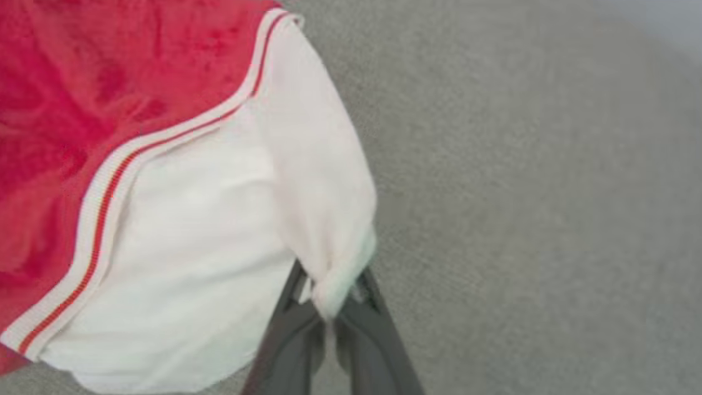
The range from the camera to the spot at pixel <152, 350> is 15.1 centimetres.
The spot at pixel <606, 260> appears at a camera distance of 20.9 centimetres.
From the lens, the spot at pixel <527, 354> is about 19.5 centimetres away.
The spot at pixel <422, 144> lies at roughly 19.9 centimetres from the camera.
